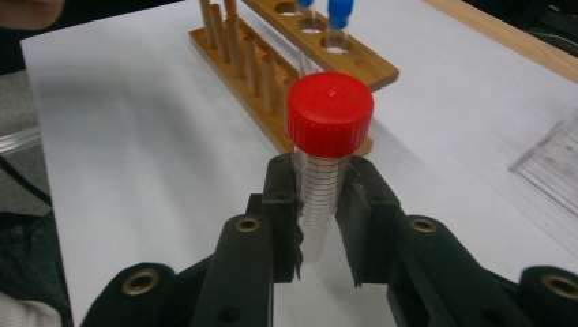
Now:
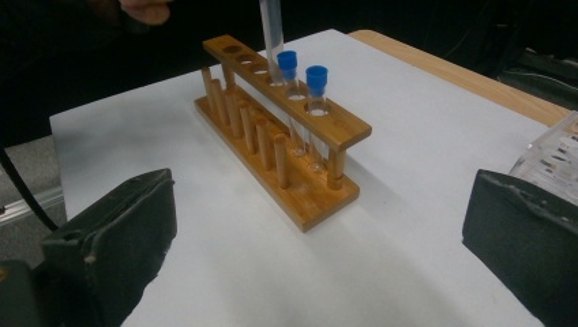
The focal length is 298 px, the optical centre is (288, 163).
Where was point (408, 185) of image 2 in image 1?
[424, 143]
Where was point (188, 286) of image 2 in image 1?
[180, 238]
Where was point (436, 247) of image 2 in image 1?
[451, 211]
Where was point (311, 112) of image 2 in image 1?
[328, 49]
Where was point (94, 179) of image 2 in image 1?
[75, 115]
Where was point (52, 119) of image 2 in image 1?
[24, 44]
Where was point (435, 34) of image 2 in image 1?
out of view
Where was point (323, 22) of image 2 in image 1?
out of view
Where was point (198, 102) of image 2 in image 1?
[194, 35]
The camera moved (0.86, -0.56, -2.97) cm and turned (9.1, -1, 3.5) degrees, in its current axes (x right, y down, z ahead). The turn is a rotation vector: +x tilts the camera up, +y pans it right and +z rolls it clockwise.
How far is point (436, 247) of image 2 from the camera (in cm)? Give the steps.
Match in image 1: (451, 211)
Lens distortion: small
Without the rotation = (451, 211) rotated by (-9.1, 1, -3.5) degrees = (468, 251)
Parallax in x = 468 - 436 = 32 px
Pixels from centre = 468 - 288 = 180 px
Depth = (focal length * move right - pixels from centre * move ahead) / parallax = (298 * 0.86 - 180 * (-2.97)) / 32 = (256.28 - (-534.6)) / 32 = 790.88 / 32 = 24.7 cm
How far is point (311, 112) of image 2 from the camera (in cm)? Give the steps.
Match in image 1: (328, 49)
Lens distortion: small
Without the rotation = (328, 49) rotated by (-9.1, 1, -3.5) degrees = (326, 98)
Parallax in x = 326 - 311 = 15 px
Pixels from centre = 326 - 288 = 38 px
Depth = (focal length * move right - pixels from centre * move ahead) / parallax = (298 * 0.86 - 38 * (-2.97)) / 15 = (256.28 - (-112.86)) / 15 = 369.14 / 15 = 24.6 cm
